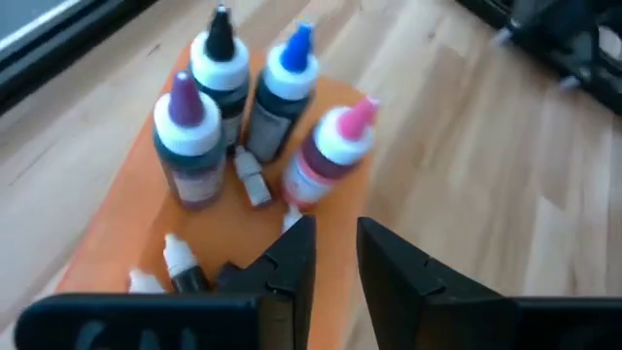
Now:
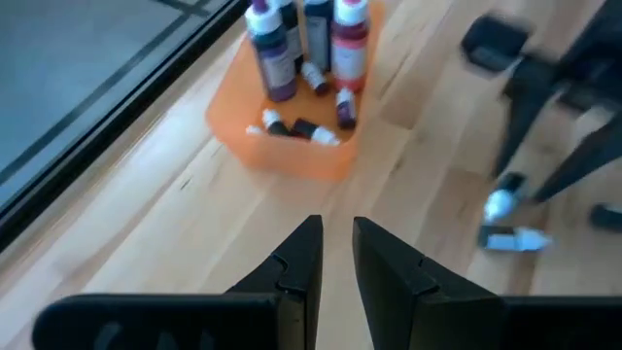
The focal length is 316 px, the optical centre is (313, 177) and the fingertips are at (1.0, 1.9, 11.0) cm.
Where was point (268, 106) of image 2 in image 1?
[175, 225]
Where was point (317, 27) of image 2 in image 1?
[272, 124]
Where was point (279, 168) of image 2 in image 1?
out of view
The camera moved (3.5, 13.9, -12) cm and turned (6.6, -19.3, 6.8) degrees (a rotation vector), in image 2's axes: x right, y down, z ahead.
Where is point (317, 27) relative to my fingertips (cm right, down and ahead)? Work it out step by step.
In image 1: (272, 124)
Lens distortion: small
Without the rotation = (272, 124) rotated by (-6.6, 19.3, -6.8) degrees = (375, 160)
Shift in y = 160 - 27 = 133 px
Pixels from centre = 160 - 177 = -17 px
Depth = (focal length · move down - pixels from centre · move ahead) / shift = (316 · 13.9 - (-17) · (-12)) / 133 = (4392.4 - 204) / 133 = 4188.4 / 133 = 31.5 cm
Right of the camera = (x - centre x) · depth / focal length = (317 - 313) · 31.5 / 316 = 0.4 cm
Down from the camera = (y - centre y) · depth / focal length = (27 - 177) · 31.5 / 316 = -15.0 cm
From the fingertips = (right, down, depth) - fingertips = (0.4, -15.0, 31.5) - (1.0, 1.9, 11.0) = (-0.6, -16.9, 20.5) cm
Would closing now pinch that exact spot? no
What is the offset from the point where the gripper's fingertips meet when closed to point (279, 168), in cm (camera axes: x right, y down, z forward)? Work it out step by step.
In image 1: out of view, so can't triangulate
Estimated depth ≈ 30.2 cm
Right of the camera = (x - centre x) · depth / focal length = (279 - 313) · 30.2 / 316 = -3.2 cm
Down from the camera = (y - centre y) · depth / focal length = (168 - 177) · 30.2 / 316 = -0.9 cm
From the fingertips = (right, down, depth) - fingertips = (-3.2, -0.9, 30.2) - (1.0, 1.9, 11.0) = (-4.2, -2.8, 19.2) cm
Would closing now pinch that exact spot? no
